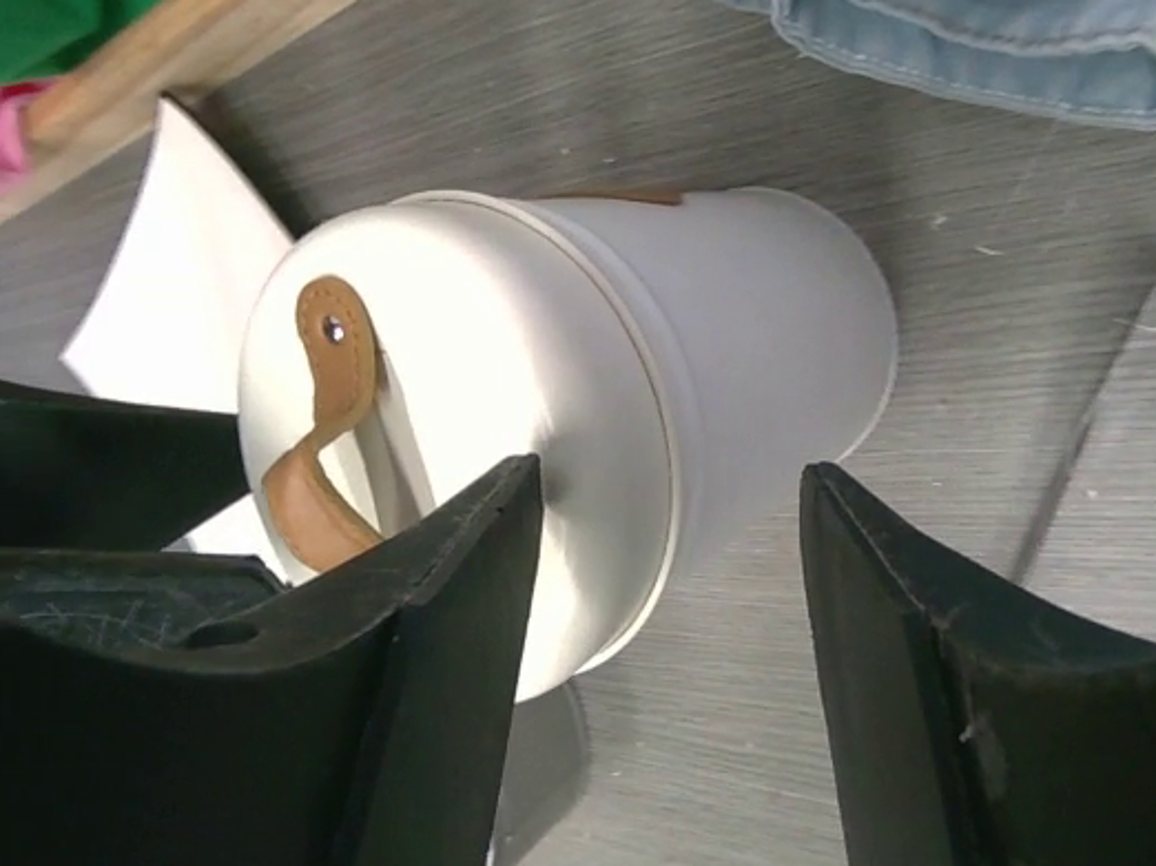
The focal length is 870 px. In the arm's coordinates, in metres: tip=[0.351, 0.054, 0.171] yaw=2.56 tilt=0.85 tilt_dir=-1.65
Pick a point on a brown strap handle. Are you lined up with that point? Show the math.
Brown strap handle: pixel (322, 528)
Spot straight below the gripper: (910, 360)
Offset right in the image ≈ -0.058 m
Offset up in the image ≈ -0.012 m
Image right, in the arm's axes = (cos(yaw), sin(yaw)) = (cos(2.56), sin(2.56)) = (-0.836, 0.549)
Image up, in the arm's axes = (-sin(yaw), cos(yaw)) = (-0.549, -0.836)
Move = offset right * image right + offset up * image up = -0.058 * (-0.836, 0.549) + (-0.012) * (-0.549, -0.836) = (0.055, -0.022) m
New position = tip + move = (0.351, 0.054) + (0.055, -0.022) = (0.406, 0.032) m
Distance to move = sqrt(0.055^2 + (-0.022)^2) = 0.059 m
Lined up (within 0.02 m)? 0.059 >= 0.02, so no
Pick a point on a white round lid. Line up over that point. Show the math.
White round lid: pixel (508, 348)
Spot straight below the gripper: (910, 360)
Offset right in the image ≈ -0.027 m
Offset up in the image ≈ 0.022 m
Image right, in the arm's axes = (cos(yaw), sin(yaw)) = (cos(2.56), sin(2.56)) = (-0.836, 0.549)
Image up, in the arm's axes = (-sin(yaw), cos(yaw)) = (-0.549, -0.836)
Move = offset right * image right + offset up * image up = -0.027 * (-0.836, 0.549) + 0.022 * (-0.549, -0.836) = (0.010, -0.033) m
New position = tip + move = (0.351, 0.054) + (0.010, -0.033) = (0.361, 0.021) m
Distance to move = sqrt(0.010^2 + (-0.033)^2) = 0.034 m
Lined up already (within 0.02 m)? 0.034 >= 0.02, so no
